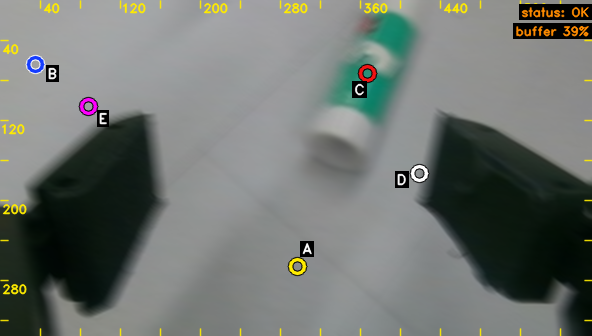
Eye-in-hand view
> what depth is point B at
18.1cm
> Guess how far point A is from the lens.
14.8cm
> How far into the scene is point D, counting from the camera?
16.7cm
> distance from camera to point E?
17.3cm
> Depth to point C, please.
15.7cm
